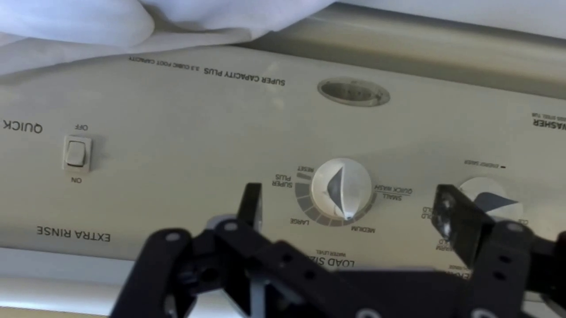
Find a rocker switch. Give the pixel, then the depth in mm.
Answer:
[77,153], 201 mm

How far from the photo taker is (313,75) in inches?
8.57

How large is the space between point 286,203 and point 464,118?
136 mm

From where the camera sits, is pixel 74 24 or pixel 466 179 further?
pixel 466 179

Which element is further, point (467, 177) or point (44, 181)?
point (467, 177)

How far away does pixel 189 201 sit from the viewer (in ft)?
0.69

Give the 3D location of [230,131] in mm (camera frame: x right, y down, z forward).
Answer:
(-36, -18, 211)

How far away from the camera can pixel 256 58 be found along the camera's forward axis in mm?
214

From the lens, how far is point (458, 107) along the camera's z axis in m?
0.23

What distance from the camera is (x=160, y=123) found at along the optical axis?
0.21 m

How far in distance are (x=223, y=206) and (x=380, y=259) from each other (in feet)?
0.37

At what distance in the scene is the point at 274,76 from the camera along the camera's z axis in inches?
8.45

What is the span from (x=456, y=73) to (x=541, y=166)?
0.09m

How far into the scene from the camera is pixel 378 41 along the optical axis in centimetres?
23.2

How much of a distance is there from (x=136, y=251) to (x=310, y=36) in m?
0.19

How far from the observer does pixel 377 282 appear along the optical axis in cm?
9.0

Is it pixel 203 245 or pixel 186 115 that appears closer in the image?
pixel 203 245

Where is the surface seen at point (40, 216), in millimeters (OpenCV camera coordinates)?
(-154, 36, 205)
